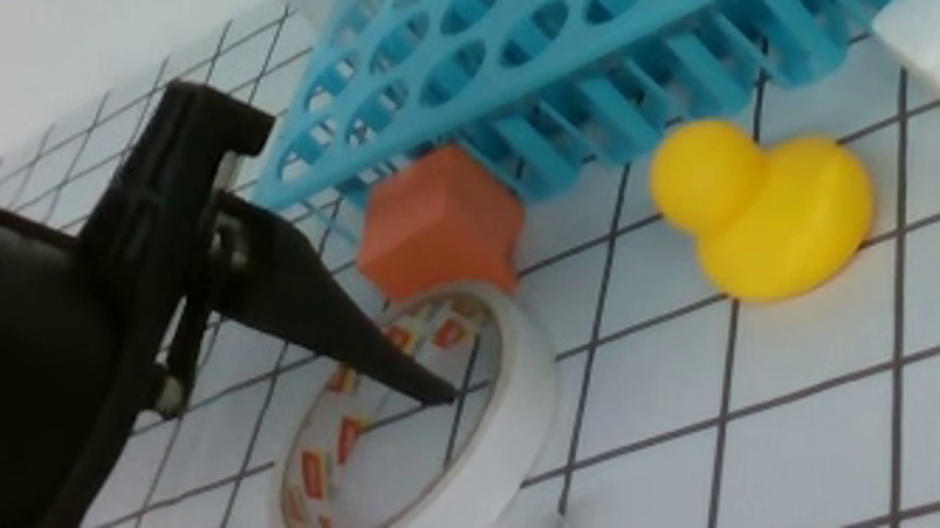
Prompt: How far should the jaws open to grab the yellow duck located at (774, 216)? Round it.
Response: About 5 cm

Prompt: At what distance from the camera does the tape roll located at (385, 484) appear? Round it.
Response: About 45 cm

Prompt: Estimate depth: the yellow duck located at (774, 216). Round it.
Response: About 39 cm

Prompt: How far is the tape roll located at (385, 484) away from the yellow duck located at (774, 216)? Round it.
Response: About 14 cm

